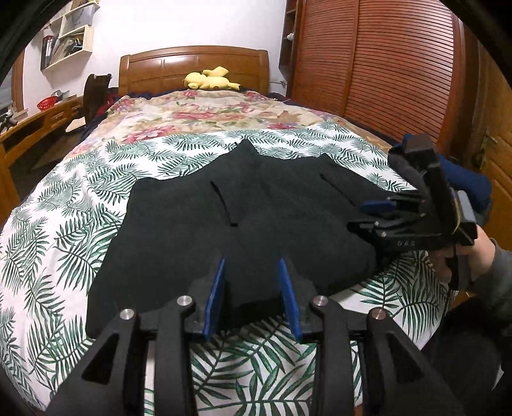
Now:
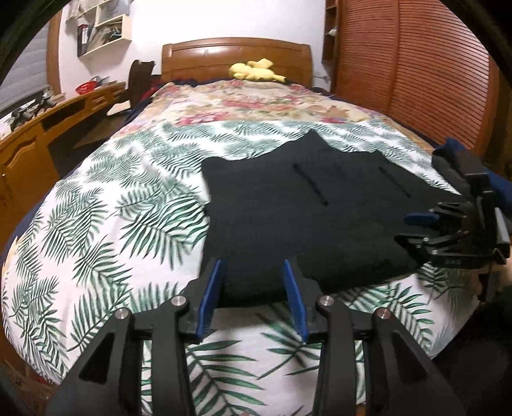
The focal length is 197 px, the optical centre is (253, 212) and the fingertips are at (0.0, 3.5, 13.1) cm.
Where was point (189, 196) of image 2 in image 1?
[111, 226]
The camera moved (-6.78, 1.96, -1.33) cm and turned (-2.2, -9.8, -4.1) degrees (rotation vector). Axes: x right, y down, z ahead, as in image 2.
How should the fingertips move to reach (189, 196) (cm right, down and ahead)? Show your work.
In image 1: (111, 226)
Lens distortion: too large to triangulate
Estimated depth ≈ 26.9 cm
Right of the camera ≈ -9.2 cm
Down from the camera ≈ -2.3 cm
From the fingertips = (right, down, depth) - fingertips = (-9.2, -2.3, 26.9) - (0.0, 3.5, 13.1) = (-9.2, -5.8, 13.8) cm
Between the fingers? no
